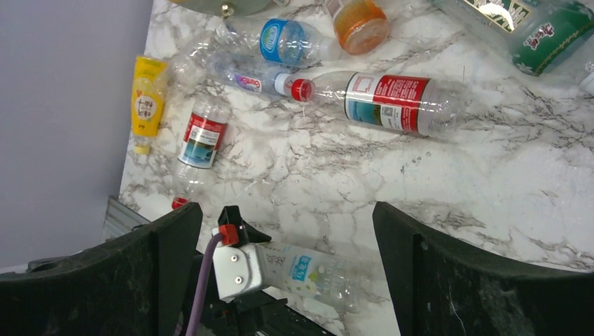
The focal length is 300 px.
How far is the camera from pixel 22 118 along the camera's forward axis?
644 mm

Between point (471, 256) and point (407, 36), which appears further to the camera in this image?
point (407, 36)

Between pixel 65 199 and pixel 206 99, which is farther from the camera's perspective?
pixel 65 199

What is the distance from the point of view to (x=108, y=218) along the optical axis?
82.2cm

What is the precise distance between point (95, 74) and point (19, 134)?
0.207 m

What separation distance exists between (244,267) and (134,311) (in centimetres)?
19.3

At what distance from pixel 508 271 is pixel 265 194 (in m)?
0.460

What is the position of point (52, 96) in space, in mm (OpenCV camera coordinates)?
(-557, -166, 676)

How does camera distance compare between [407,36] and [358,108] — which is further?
[407,36]

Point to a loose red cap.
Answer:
[179,202]

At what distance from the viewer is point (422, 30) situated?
382 mm

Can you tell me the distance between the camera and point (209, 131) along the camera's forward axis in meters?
0.538

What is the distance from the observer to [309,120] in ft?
1.548

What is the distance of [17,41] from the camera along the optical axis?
615mm

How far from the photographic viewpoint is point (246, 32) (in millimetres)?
491

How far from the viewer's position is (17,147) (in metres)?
0.649

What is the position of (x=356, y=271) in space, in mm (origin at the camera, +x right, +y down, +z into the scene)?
(76, 136, 405)

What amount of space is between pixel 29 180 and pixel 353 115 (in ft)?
2.448
